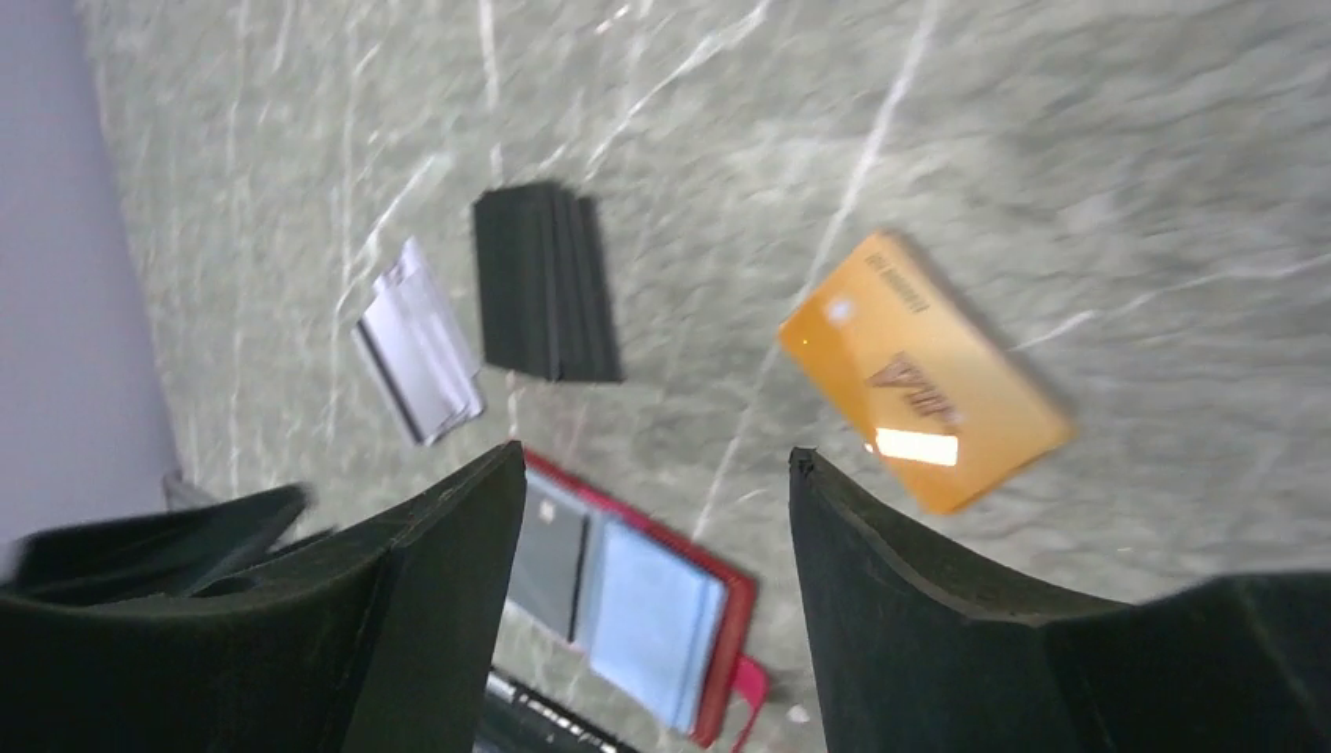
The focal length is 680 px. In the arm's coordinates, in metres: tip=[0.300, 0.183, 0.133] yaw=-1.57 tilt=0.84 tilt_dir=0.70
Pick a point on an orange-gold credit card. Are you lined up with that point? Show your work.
Orange-gold credit card: pixel (955, 416)
Going straight down, the gripper lands at: (853, 359)
Error right in the picture ~ 0.035 m
Error up in the picture ~ -0.014 m
Picture right, in the arm's axes = (cos(yaw), sin(yaw)) = (cos(-1.57), sin(-1.57)) = (0.001, -1.000)
Picture up, in the arm's axes = (-sin(yaw), cos(yaw)) = (1.000, 0.001)
Move = error right * picture right + error up * picture up = 0.035 * (0.001, -1.000) + (-0.014) * (1.000, 0.001) = (-0.014, -0.035) m
Goal = tip + move = (0.300, 0.183) + (-0.014, -0.035) = (0.286, 0.148) m
Distance to move = sqrt((-0.014)**2 + (-0.035)**2) = 0.038 m
Lined up (within 0.02 m)? 0.038 >= 0.02, so no
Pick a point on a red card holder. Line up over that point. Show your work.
Red card holder: pixel (736, 675)
Going straight down, the gripper lands at: (853, 359)
Error right in the picture ~ -0.050 m
Error up in the picture ~ -0.160 m
Picture right, in the arm's axes = (cos(yaw), sin(yaw)) = (cos(-1.57), sin(-1.57)) = (0.001, -1.000)
Picture up, in the arm's axes = (-sin(yaw), cos(yaw)) = (1.000, 0.001)
Move = error right * picture right + error up * picture up = -0.050 * (0.001, -1.000) + (-0.160) * (1.000, 0.001) = (-0.160, 0.050) m
Goal = tip + move = (0.300, 0.183) + (-0.160, 0.050) = (0.140, 0.233) m
Distance to move = sqrt((-0.160)**2 + 0.050**2) = 0.168 m
Lined up already (within 0.02 m)? 0.168 >= 0.02, so no
